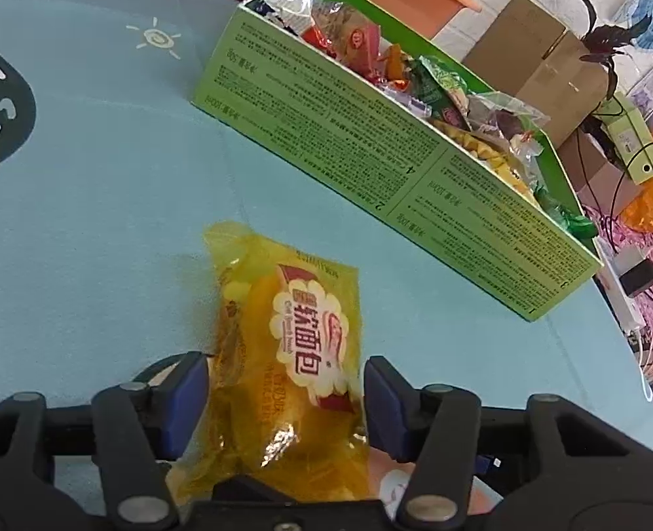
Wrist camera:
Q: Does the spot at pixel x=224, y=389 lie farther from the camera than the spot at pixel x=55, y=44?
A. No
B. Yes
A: A.
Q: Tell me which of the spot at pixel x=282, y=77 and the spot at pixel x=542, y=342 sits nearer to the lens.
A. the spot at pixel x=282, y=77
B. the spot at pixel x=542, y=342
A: A.
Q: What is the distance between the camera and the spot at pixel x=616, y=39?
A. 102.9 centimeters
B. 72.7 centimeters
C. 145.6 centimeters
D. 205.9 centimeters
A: B.
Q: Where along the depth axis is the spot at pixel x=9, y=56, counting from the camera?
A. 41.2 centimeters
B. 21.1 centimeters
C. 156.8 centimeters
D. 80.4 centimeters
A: B.
